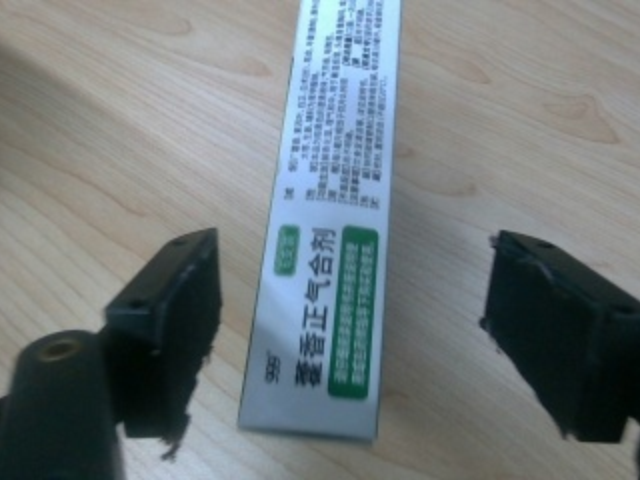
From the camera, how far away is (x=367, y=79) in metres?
0.109

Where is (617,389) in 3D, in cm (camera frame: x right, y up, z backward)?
(4.8, -2.4, -7.0)

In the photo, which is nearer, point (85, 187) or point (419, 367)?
point (419, 367)

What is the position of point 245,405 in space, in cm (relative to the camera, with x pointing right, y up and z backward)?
(-1.5, -3.3, -8.7)

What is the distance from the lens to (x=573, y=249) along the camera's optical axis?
0.194 metres

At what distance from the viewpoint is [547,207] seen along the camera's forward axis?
200 mm

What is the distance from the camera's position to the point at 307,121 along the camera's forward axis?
10.5cm

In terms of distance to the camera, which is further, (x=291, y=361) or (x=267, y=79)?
(x=267, y=79)

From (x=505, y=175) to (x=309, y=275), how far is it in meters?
0.147

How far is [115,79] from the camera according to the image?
216mm

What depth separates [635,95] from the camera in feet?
0.717

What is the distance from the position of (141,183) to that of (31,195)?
51 mm

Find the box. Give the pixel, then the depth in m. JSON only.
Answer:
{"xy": [329, 271], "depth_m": 0.094}

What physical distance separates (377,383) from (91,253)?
15.3 cm

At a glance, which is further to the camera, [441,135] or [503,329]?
[441,135]

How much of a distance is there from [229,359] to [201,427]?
0.091ft

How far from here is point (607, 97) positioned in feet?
0.715

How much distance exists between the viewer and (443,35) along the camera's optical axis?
8.96 inches
